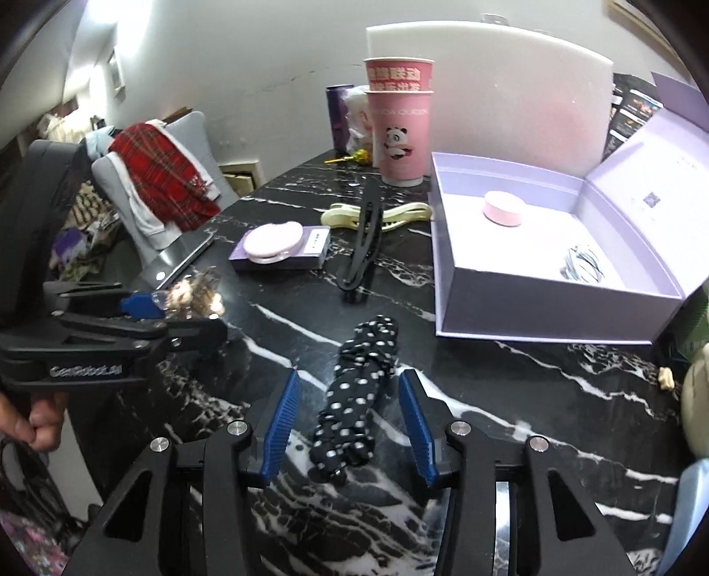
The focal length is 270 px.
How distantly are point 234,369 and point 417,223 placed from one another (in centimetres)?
22.2

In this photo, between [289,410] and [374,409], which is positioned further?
[374,409]

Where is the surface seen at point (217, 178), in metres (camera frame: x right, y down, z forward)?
(-0.468, -0.440, 0.820)

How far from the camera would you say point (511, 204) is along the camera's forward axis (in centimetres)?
24.5

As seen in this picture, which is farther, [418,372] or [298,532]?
[418,372]

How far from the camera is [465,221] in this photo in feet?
0.867

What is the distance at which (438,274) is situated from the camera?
209mm

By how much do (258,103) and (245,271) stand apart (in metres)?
0.774

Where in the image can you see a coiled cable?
[583, 262]

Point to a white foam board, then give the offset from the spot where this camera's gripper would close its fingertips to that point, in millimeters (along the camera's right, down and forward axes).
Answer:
(486,89), offset (171, -304, 102)

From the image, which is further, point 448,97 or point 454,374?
point 448,97

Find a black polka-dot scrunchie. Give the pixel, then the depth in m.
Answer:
[360,391], 0.130 m

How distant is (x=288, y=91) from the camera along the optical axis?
1.977ft

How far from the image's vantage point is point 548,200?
0.270 meters

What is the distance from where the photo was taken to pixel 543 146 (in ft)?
0.792

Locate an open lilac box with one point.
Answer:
(532, 248)

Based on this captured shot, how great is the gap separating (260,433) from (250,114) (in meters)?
0.990

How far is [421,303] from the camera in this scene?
19.5cm

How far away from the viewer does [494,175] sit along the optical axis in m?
0.275

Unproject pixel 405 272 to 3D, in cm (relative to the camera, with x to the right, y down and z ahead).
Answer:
(4.6, -2.5, 22.1)

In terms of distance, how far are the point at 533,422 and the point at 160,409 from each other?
245mm

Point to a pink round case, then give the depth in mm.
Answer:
[502,209], 241 mm
